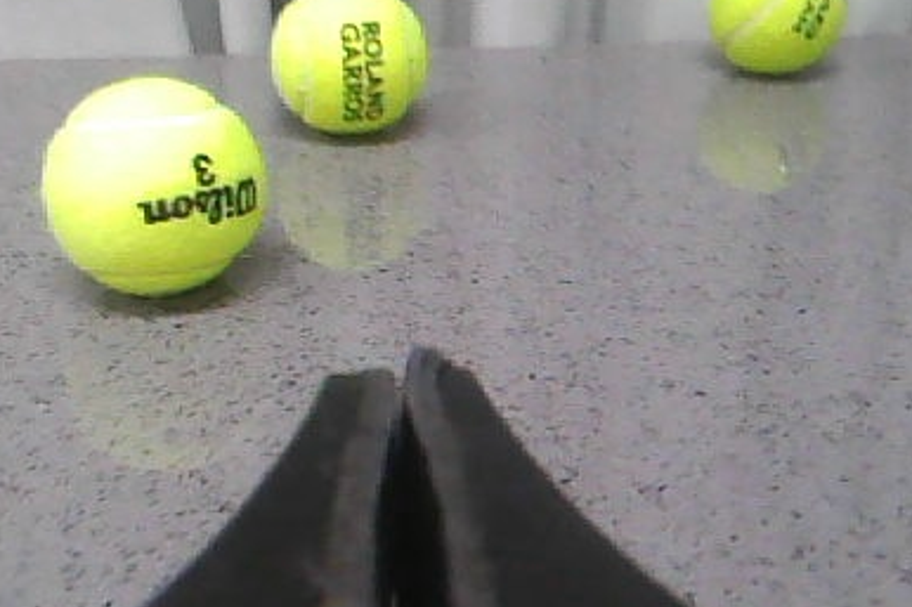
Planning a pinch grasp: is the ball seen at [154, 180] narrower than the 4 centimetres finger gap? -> no
